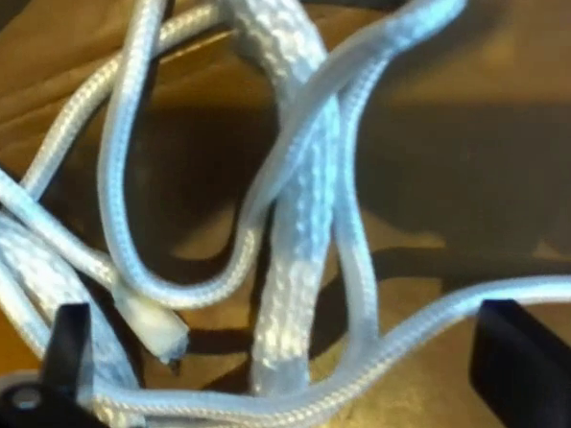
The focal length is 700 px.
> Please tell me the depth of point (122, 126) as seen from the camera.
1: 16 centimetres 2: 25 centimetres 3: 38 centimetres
1
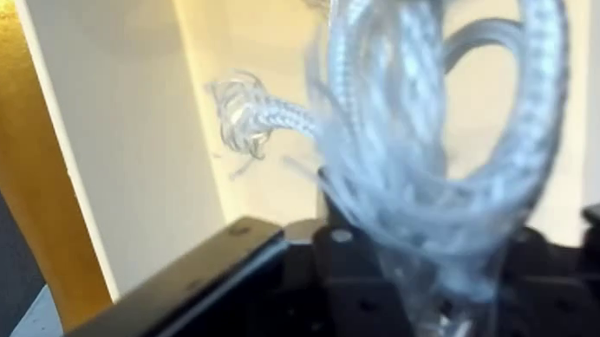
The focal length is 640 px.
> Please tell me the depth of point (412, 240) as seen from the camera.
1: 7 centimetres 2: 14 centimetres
2
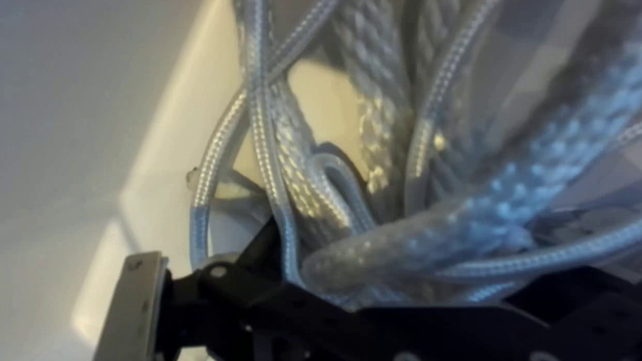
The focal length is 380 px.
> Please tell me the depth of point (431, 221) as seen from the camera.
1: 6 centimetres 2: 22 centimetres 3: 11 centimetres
3
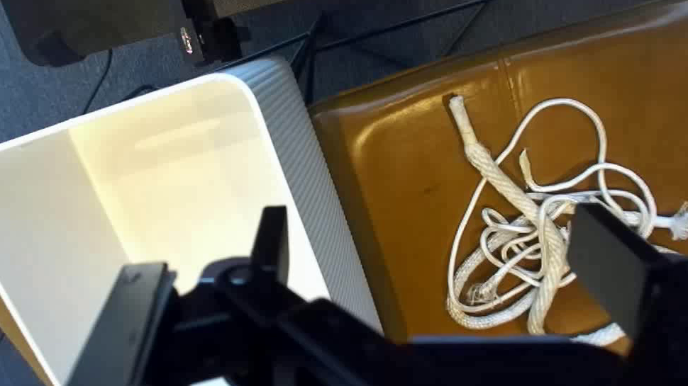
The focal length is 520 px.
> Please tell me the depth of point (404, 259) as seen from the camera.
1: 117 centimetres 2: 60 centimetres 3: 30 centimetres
2
